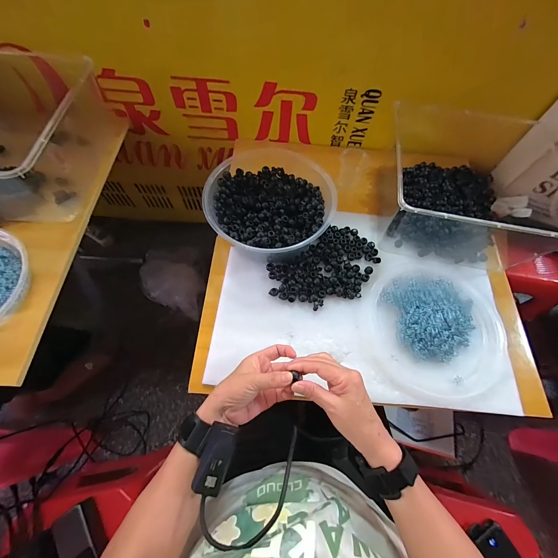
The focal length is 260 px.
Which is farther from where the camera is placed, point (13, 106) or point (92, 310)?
point (92, 310)

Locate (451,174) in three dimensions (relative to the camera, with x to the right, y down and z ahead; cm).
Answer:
(41.7, -25.4, 62.6)

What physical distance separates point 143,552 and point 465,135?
101.2 centimetres

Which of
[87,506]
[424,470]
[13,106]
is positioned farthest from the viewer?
[424,470]

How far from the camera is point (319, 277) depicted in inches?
20.35

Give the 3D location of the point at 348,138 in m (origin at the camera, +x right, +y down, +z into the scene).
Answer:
(0.183, -0.372, 0.683)

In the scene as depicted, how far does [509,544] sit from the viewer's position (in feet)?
1.75

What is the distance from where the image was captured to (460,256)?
1.787ft

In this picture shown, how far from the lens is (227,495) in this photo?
1.230 feet

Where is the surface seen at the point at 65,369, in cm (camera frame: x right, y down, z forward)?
(-77.9, 33.1, 94.2)

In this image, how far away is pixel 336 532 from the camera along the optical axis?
26.4 centimetres

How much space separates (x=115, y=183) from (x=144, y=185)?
11.9 centimetres

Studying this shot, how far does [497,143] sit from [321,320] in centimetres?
63.3

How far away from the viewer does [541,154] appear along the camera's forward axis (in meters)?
0.55

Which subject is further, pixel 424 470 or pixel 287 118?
pixel 424 470

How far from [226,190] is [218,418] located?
1.367ft

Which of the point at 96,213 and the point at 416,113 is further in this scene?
the point at 96,213

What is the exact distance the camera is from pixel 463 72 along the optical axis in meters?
0.62

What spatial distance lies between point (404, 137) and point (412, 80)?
13.5 centimetres

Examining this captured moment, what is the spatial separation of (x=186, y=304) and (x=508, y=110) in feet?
3.46

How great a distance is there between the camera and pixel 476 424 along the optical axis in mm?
865

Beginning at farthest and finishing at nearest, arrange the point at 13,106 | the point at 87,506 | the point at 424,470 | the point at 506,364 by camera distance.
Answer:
the point at 424,470, the point at 13,106, the point at 87,506, the point at 506,364

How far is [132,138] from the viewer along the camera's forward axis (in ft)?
2.46
